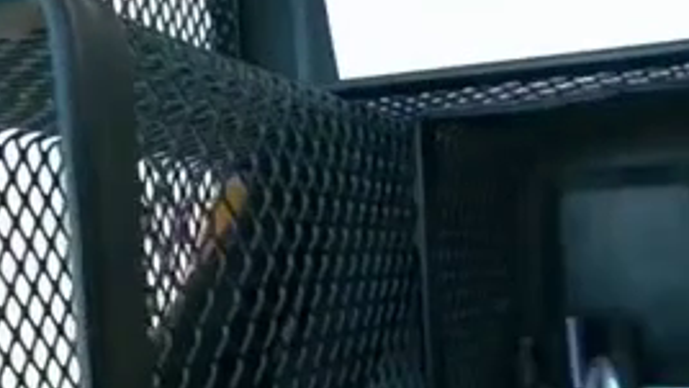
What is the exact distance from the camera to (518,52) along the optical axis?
0.480 feet

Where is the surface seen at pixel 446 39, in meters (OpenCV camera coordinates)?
(0.019, -0.027, 0.153)

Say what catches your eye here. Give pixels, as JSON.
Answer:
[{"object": "orange shaft", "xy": [227, 209]}]

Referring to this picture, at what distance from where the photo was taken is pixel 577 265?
0.136 m

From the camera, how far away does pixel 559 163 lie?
13.8cm

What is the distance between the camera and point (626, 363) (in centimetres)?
12.9

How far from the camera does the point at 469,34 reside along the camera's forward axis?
151 millimetres

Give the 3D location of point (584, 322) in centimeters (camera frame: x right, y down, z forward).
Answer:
(4.0, 2.1, 13.3)

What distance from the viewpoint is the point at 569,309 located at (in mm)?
136

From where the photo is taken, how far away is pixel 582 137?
0.137m

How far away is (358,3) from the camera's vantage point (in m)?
0.162

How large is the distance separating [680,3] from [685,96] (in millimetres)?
15
